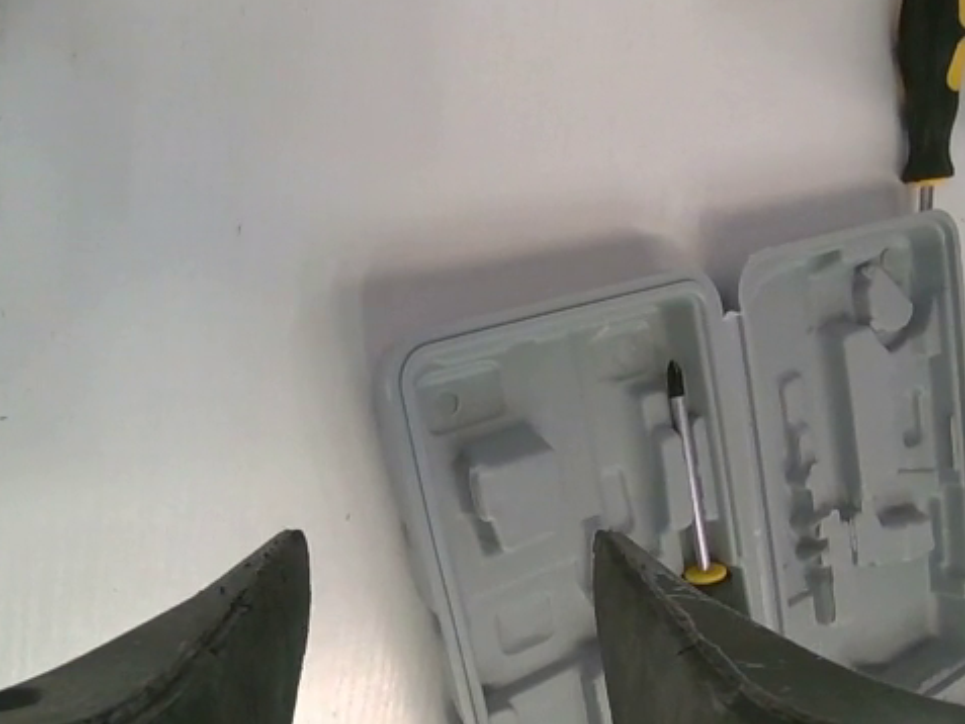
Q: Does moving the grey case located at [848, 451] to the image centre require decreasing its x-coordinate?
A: yes
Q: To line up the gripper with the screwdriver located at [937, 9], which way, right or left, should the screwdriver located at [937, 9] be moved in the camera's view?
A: left
